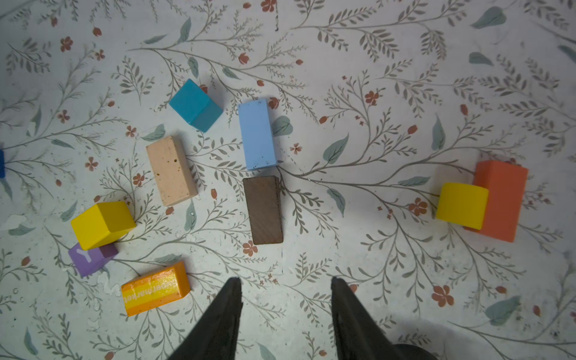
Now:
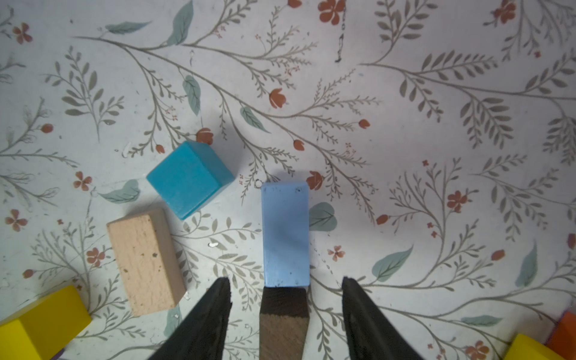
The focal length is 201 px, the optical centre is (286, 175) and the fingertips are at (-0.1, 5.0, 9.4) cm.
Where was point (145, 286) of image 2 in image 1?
[170, 183]
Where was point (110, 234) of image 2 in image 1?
[148, 153]
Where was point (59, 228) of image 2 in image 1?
[116, 164]
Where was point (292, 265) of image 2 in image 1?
[262, 152]
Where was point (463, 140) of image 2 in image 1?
[366, 58]
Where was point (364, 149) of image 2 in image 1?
[302, 77]
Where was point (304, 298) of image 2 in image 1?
[275, 177]
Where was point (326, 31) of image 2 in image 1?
[267, 16]
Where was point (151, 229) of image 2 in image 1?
[173, 144]
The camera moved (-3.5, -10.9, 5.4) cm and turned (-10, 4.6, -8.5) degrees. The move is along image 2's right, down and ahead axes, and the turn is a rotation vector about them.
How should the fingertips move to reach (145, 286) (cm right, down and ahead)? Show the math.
Match in image 1: (170, 183)
Lens distortion: small
Without the rotation = (170, 183) rotated by (10, -4.6, 8.5) degrees = (148, 128)
Shift in y = 128 - 286 = -158 px
Pixels from centre = 128 - 175 = -47 px
Depth = (focal length * move down - pixels from centre * move ahead) / shift = (201 * (-10.9) - (-47) * 5.4) / (-158) = (-2190.9 - (-253.8)) / (-158) = -1937.1 / (-158) = 12.3 cm
Right of the camera: about -8.7 cm
Down from the camera: about 6.4 cm
From the fingertips = (right, down, depth) - fingertips = (-8.7, 6.4, 12.3) - (-0.1, 5.0, 9.4) = (-8.6, 1.4, 2.9) cm
Between the fingers? no
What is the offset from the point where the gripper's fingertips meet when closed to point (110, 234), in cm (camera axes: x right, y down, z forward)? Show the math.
Match in image 1: (148, 153)
Lens distortion: small
Without the rotation = (148, 153) rotated by (10, -4.6, 8.5) degrees = (124, 90)
Shift in y = 90 - 234 = -144 px
Pixels from centre = 90 - 175 = -85 px
Depth = (focal length * move down - pixels from centre * move ahead) / shift = (201 * (-10.9) - (-85) * 5.4) / (-144) = (-2190.9 - (-459)) / (-144) = -1731.9 / (-144) = 12.0 cm
Right of the camera: about -10.6 cm
Down from the camera: about 3.3 cm
From the fingertips = (right, down, depth) - fingertips = (-10.6, 3.3, 12.0) - (-0.1, 5.0, 9.4) = (-10.5, -1.7, 2.6) cm
Between the fingers? no
